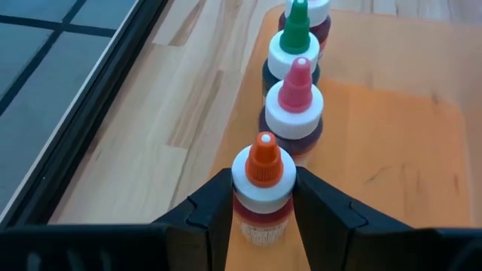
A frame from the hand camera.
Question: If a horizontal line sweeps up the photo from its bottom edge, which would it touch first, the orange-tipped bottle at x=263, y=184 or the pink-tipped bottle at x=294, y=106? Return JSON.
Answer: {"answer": "the orange-tipped bottle"}

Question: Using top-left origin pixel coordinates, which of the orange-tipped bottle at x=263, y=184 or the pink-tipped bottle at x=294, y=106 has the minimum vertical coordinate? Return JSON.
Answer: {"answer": "the pink-tipped bottle"}

